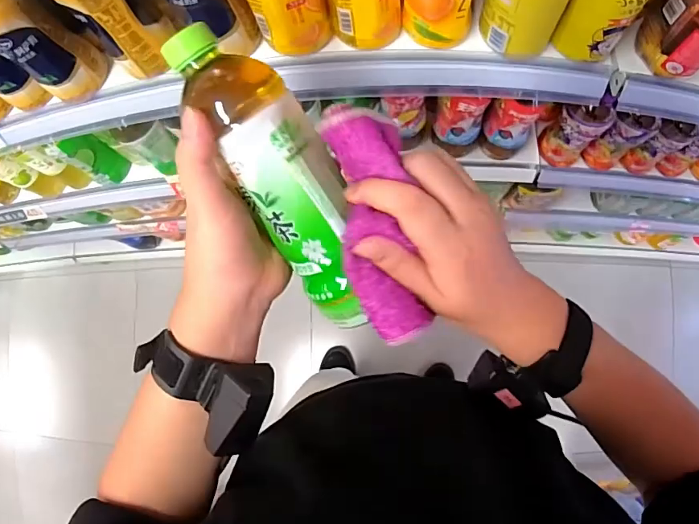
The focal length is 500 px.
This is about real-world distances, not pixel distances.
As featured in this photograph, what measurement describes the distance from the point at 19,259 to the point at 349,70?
1.387 metres

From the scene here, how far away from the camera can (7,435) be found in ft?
4.680

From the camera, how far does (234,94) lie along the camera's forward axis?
260 millimetres

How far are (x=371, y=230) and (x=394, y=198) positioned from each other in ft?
0.073

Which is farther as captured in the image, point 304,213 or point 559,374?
point 559,374

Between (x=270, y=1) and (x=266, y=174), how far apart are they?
0.173 metres

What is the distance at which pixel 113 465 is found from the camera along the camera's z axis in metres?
0.321

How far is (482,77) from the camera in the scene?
1.523ft

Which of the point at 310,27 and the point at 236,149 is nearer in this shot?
the point at 236,149

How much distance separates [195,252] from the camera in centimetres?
28.1

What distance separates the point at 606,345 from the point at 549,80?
0.287 meters

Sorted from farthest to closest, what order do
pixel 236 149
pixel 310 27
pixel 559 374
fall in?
pixel 310 27 → pixel 559 374 → pixel 236 149

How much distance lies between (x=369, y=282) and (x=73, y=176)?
0.611 meters

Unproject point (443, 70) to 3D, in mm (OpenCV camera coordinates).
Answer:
(92, -189, 454)

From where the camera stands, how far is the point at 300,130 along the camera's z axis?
10.77 inches

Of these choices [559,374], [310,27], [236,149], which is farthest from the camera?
[310,27]

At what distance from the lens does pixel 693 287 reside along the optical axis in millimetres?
1275

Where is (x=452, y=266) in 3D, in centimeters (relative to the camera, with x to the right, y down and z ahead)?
(6.0, 0.2, 28.3)

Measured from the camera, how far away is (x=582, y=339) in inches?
12.35

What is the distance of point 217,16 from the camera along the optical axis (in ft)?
1.196

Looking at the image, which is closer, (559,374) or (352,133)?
(352,133)

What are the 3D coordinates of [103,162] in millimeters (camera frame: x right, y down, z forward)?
(-354, -156, 650)

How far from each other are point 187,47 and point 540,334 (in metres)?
0.284
